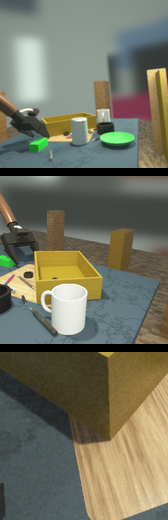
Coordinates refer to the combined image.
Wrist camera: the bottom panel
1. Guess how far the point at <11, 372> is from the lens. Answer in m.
0.189 metres
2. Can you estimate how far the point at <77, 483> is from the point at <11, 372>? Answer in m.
0.108 metres
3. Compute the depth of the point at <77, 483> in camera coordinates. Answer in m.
0.144 metres
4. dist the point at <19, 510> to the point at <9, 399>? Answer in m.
0.084 metres
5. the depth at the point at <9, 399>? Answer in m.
0.184 metres
